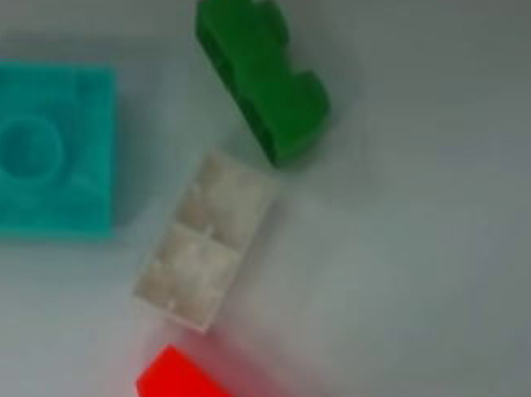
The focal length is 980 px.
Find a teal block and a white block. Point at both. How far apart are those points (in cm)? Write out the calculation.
Teal block: pixel (26, 139), depth ≈ 18.4 cm
White block: pixel (197, 257), depth ≈ 18.2 cm
Difference in the image plane ≈ 3.9 cm
Depth difference = 18.4 − 18.2 = 0.2 cm
Straight-line distance = √(difference in the image plane² + depth difference²) = √(3.9² + 0.2²) = 3.9 cm
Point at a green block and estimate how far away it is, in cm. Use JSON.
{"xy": [245, 33], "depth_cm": 18.4}
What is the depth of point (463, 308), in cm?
19.3
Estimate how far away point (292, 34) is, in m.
0.197
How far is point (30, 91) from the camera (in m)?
0.184
